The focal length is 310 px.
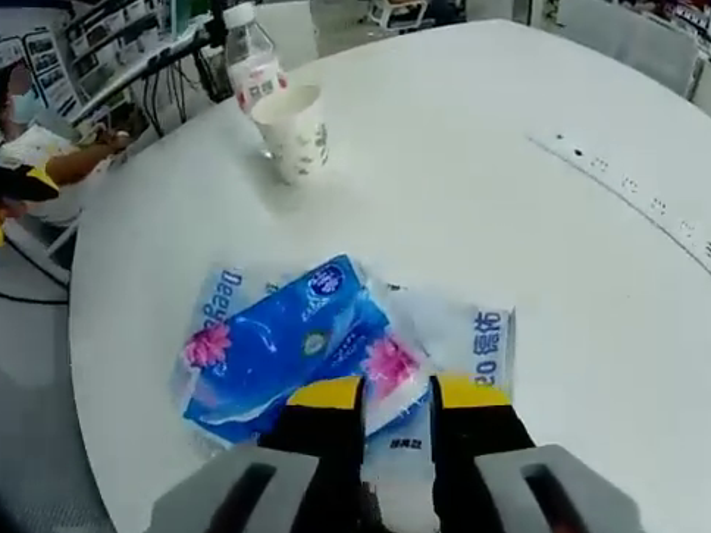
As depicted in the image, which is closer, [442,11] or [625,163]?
[625,163]

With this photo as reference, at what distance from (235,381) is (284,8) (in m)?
2.106

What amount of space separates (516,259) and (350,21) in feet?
15.547

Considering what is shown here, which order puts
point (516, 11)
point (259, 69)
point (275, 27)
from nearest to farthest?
1. point (259, 69)
2. point (275, 27)
3. point (516, 11)

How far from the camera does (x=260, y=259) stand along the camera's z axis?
24.8cm

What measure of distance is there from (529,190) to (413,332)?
0.174 meters

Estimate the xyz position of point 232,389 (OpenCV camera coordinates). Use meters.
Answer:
(-0.071, 0.071, 0.158)

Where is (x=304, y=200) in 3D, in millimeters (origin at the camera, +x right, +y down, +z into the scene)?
(-47, -60, 279)

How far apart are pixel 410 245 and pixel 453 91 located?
277 millimetres

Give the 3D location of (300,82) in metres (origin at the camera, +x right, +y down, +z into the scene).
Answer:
(-0.102, -0.307, 0.456)

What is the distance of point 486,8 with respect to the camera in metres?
2.287

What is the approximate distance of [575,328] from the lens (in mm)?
169

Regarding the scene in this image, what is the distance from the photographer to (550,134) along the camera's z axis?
0.286 m

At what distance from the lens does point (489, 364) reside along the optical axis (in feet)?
0.502

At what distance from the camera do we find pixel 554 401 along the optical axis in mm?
148

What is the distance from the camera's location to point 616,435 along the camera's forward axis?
121 millimetres

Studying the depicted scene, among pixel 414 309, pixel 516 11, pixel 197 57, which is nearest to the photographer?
pixel 414 309

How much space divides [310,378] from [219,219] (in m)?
0.200

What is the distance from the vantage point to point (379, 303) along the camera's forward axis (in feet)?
0.527

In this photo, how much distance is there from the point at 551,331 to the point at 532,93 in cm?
36.7

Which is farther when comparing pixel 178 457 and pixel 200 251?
pixel 200 251

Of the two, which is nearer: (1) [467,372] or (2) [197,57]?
(1) [467,372]

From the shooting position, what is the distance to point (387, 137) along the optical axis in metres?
0.317
